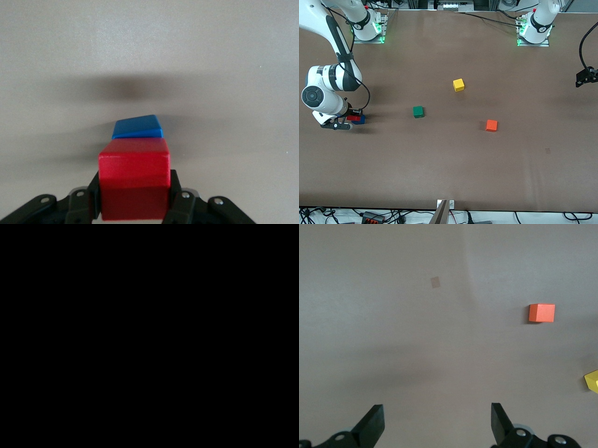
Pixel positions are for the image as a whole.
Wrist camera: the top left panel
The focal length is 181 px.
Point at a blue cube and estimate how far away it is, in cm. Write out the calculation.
Pixel: (138, 126)
Opposite edges: (114, 127), (160, 125)
Size in pixels = √((160 - 114)² + (127 - 125)²) = 46 px
True size ≈ 5.0 cm
Distance = focal length · true size / size in pixels = 181 · 5.0 / 46 = 19.7 cm
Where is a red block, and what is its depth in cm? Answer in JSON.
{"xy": [134, 182], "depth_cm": 12.8}
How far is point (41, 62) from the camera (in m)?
0.192
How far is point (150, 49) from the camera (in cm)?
20.0
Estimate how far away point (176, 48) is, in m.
0.202
